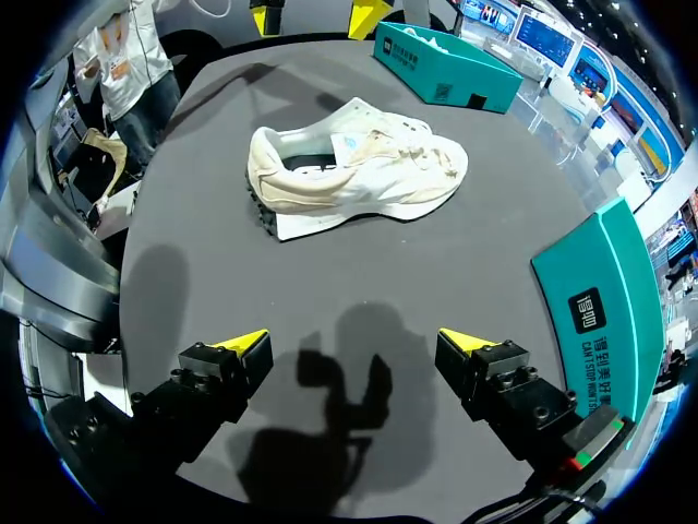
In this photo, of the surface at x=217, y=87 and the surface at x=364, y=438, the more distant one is the surface at x=217, y=87.
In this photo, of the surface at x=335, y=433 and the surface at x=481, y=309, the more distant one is the surface at x=481, y=309.
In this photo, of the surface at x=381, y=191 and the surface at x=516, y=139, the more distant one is the surface at x=516, y=139.
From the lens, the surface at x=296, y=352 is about 0.214 metres away.
